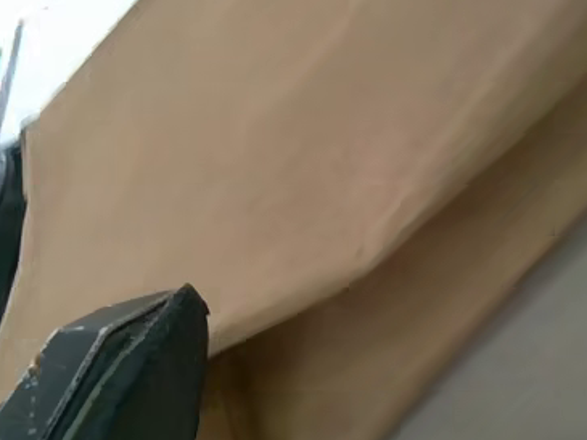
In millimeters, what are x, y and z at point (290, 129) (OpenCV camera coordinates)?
(-1, -23, 165)

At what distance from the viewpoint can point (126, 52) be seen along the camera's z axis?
0.928ft

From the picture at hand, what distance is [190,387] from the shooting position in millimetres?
88

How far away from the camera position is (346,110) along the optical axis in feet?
0.500

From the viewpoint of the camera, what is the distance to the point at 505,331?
147mm

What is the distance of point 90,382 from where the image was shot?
6.6cm

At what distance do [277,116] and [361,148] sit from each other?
0.039 m

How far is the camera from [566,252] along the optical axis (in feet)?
0.483

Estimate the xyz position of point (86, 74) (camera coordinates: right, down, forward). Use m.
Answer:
(-0.093, -0.065, 0.301)

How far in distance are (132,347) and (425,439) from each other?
9.8cm

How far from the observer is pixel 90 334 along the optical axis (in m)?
0.074

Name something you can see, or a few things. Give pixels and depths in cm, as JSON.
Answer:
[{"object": "bag", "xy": [349, 116], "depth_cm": 15.0}]

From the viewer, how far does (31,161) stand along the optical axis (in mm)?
296
